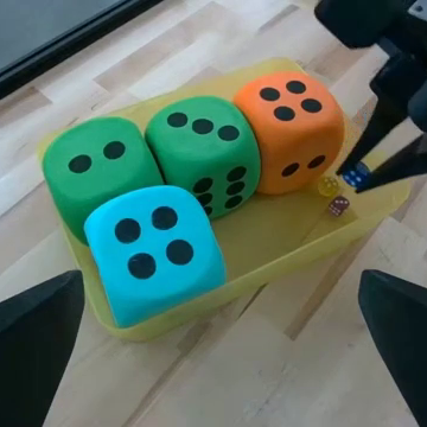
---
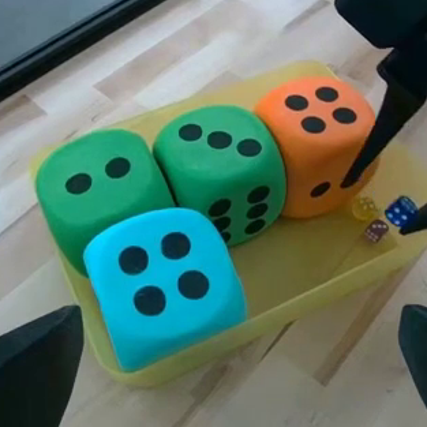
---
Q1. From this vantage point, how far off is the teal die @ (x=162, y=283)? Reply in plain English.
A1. That's 24.2 cm.

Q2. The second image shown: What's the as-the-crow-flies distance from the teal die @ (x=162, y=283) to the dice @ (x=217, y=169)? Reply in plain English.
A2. My estimate is 9.1 cm.

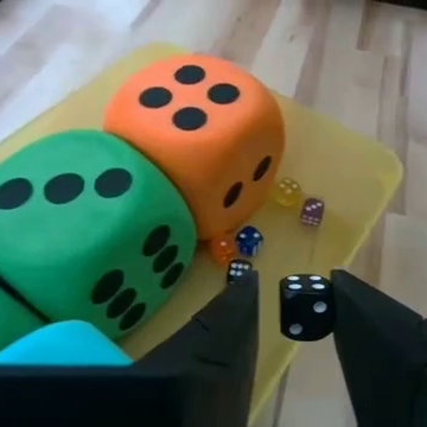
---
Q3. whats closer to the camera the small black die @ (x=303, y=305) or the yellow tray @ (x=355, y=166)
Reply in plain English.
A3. Looks like the small black die.

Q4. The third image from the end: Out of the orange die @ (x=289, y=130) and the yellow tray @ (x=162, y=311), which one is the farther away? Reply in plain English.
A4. the orange die

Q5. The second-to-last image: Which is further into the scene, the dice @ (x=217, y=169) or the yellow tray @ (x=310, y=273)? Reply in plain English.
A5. I'd go with the yellow tray.

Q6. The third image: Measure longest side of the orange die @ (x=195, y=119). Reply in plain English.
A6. Roughly 10.5 cm.

